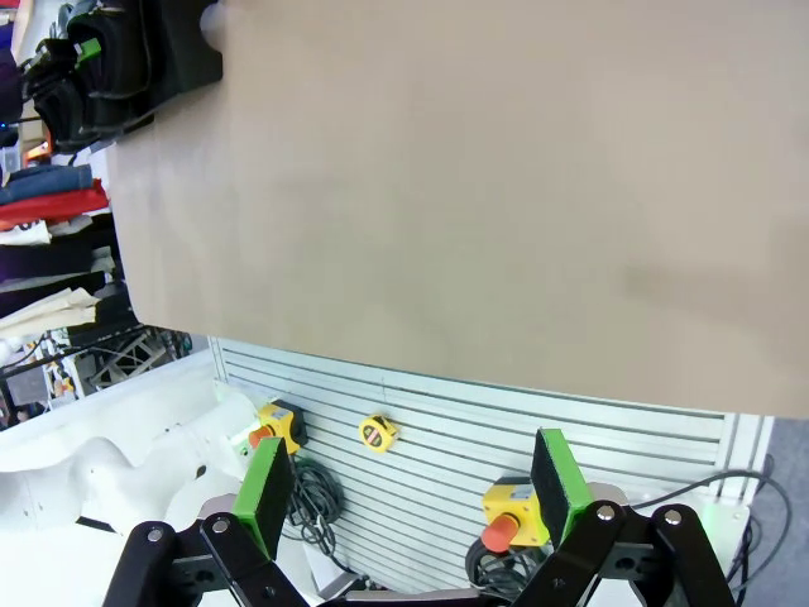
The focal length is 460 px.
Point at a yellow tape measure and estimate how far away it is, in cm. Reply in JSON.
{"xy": [377, 433], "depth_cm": 70.6}
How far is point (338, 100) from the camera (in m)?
0.418
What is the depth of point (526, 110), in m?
0.318
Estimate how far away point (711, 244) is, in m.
0.266
